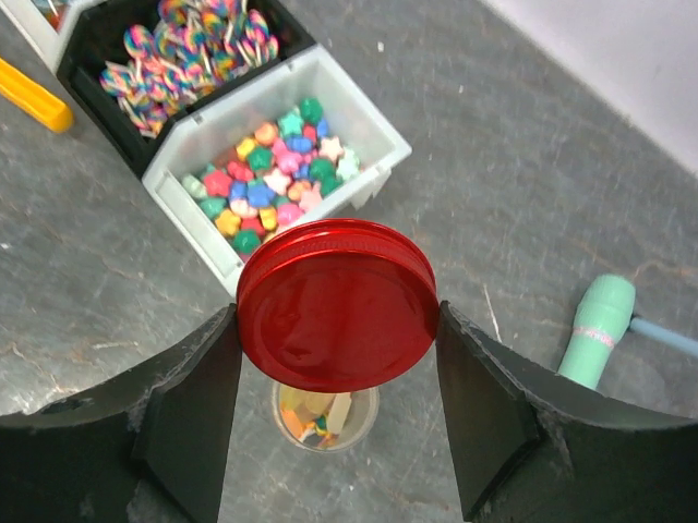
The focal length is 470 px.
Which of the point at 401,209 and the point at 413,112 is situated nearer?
the point at 401,209

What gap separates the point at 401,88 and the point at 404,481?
378 mm

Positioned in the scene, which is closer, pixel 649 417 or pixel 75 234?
pixel 649 417

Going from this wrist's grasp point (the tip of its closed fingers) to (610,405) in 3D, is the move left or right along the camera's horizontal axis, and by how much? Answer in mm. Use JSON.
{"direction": "right", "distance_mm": 43}

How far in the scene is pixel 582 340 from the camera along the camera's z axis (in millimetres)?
424

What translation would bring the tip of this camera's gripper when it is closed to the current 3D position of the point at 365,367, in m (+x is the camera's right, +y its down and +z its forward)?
(0.008, 0.018, 0.006)

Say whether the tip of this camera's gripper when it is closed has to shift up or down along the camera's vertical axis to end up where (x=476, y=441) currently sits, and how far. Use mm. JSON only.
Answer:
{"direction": "down", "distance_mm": 23}

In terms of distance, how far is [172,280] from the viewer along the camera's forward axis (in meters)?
0.389

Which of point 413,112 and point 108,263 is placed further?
point 413,112

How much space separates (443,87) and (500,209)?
0.147m

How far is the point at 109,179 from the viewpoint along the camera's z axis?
40.1 centimetres

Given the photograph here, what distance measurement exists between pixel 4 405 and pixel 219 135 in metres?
0.257

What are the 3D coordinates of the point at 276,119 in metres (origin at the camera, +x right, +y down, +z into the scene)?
(-0.066, -0.129, 0.426)

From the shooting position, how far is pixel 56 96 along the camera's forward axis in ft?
1.350

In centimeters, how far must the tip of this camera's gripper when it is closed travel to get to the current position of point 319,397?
19.1

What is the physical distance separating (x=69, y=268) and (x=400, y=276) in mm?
338

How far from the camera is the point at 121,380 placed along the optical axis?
0.290 feet

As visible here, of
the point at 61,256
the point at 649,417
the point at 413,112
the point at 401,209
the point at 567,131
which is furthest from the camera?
the point at 567,131

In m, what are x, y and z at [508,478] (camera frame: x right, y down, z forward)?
(0.028, 0.039, 0.083)

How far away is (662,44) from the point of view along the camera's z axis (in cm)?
49.9

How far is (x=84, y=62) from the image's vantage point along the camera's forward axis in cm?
38.5

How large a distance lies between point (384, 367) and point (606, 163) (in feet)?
1.593

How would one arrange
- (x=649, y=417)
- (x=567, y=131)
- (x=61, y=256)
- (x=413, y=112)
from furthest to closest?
1. (x=567, y=131)
2. (x=413, y=112)
3. (x=61, y=256)
4. (x=649, y=417)

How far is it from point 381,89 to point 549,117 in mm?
196

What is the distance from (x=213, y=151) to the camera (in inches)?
15.61

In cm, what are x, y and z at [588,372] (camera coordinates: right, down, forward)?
(20.9, 9.7, 41.2)

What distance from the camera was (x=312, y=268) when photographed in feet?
0.438
